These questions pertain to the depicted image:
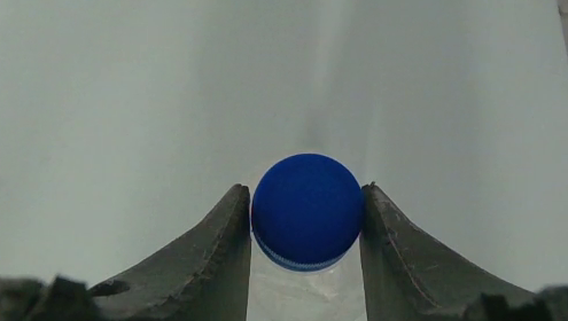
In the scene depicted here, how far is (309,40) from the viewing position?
0.481 meters

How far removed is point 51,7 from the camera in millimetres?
513

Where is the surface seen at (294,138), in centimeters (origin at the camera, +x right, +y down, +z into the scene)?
(1.0, -2.0, 43.7)

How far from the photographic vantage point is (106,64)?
480 mm

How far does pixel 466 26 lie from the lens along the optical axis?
480mm

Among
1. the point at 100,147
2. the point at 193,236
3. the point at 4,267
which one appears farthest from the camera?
the point at 100,147

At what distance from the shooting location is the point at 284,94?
0.456 meters

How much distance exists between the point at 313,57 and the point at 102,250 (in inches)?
9.93

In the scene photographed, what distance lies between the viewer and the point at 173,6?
507 mm

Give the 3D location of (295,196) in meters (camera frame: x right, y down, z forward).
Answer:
(0.003, 0.010, 0.133)

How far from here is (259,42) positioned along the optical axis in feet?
1.583

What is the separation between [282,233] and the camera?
130 millimetres

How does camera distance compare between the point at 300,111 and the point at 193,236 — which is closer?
the point at 193,236

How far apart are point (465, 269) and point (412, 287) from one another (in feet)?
0.047

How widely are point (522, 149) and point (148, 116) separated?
13.18 inches

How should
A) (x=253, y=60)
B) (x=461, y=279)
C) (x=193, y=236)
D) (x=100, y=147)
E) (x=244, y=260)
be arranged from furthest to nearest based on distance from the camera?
1. (x=253, y=60)
2. (x=100, y=147)
3. (x=244, y=260)
4. (x=193, y=236)
5. (x=461, y=279)

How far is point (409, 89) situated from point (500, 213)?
0.448ft

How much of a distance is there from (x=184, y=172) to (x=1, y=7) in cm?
28.2

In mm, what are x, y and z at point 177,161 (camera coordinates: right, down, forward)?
(-92, 0, 433)

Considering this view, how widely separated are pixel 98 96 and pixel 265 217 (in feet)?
1.246

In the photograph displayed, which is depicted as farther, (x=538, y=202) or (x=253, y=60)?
(x=253, y=60)

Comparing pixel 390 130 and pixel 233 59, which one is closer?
pixel 390 130

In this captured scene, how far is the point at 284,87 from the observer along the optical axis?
1.506ft
